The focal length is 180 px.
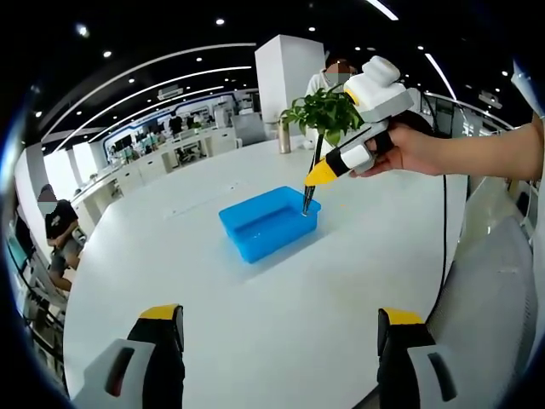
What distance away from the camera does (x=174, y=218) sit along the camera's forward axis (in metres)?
0.457

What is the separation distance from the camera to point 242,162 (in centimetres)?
79.1

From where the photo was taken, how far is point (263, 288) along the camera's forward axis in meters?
0.261

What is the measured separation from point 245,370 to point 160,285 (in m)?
0.224

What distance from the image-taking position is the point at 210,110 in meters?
4.166

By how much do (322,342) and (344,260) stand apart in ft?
0.473

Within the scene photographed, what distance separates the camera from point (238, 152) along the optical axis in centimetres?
97.4

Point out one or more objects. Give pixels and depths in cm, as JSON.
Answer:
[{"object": "container", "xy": [269, 222], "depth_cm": 39.1}, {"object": "tweezers", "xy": [311, 192], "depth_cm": 26.1}]

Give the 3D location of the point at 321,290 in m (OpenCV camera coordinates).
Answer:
(0.058, 0.103, 0.246)

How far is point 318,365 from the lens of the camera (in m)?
0.159

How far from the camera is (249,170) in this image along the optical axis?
680 millimetres

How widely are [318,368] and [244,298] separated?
0.146 m

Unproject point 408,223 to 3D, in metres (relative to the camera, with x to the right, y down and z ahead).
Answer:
(0.287, 0.007, 0.337)

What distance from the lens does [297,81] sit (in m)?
2.314

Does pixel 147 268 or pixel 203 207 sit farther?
pixel 203 207

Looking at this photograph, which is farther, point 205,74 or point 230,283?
point 205,74

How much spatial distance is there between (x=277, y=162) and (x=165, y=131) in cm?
481.4

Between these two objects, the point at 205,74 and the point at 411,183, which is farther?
the point at 205,74
